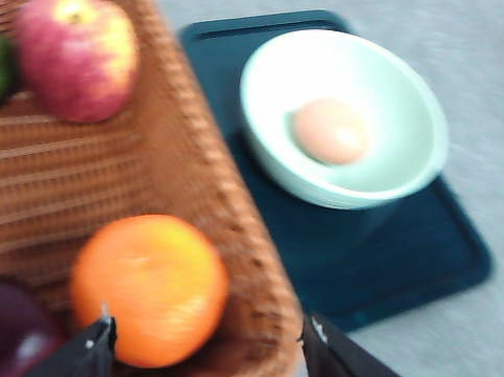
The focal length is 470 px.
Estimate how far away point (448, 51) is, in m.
0.46
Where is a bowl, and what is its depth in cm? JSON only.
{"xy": [299, 68], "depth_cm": 36.0}
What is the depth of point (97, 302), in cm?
22.2
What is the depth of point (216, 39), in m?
0.40
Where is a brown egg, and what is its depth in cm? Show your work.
Position in the image: (329, 131)
Opposite edges: (293, 131), (366, 131)
Size in the image = 366 - 293 = 73 px
True size ≈ 5.4 cm
Distance = focal length × true size / size in the image = 470 × 5.4 / 73 = 34.8 cm
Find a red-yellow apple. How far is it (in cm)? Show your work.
Position in the image: (78, 42)
Opposite edges: (19, 57), (137, 57)
Size in the image = 137 - 19 = 118 px
True size ≈ 6.9 cm
Distance = focal length × true size / size in the image = 470 × 6.9 / 118 = 27.5 cm
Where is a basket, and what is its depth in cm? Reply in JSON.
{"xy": [1, 190], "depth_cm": 29.3}
